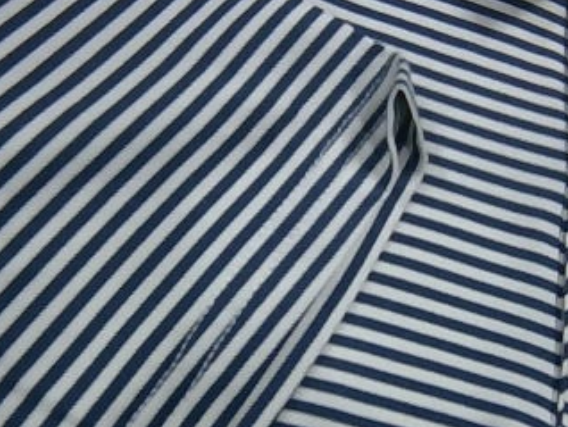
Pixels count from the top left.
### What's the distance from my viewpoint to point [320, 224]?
20.8 centimetres

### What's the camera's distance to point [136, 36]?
21.3 centimetres

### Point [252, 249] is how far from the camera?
20.2 centimetres

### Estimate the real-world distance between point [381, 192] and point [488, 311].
4.3 centimetres

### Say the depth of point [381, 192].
21.8 centimetres

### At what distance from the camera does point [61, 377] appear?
18.1 centimetres

